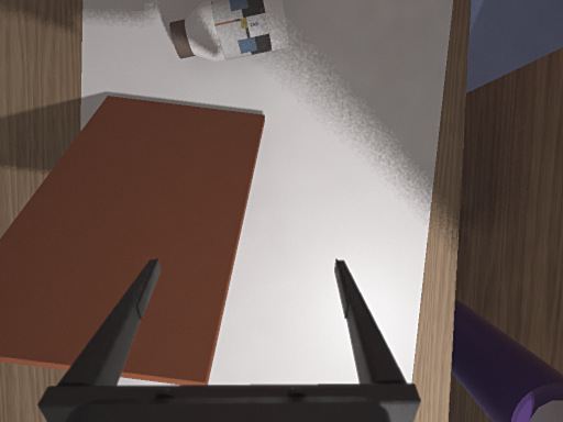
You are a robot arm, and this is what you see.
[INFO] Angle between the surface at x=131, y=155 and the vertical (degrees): 44
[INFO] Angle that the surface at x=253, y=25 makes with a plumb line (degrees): 64
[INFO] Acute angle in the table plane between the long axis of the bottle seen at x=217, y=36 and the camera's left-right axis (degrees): 11
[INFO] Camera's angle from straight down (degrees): 5
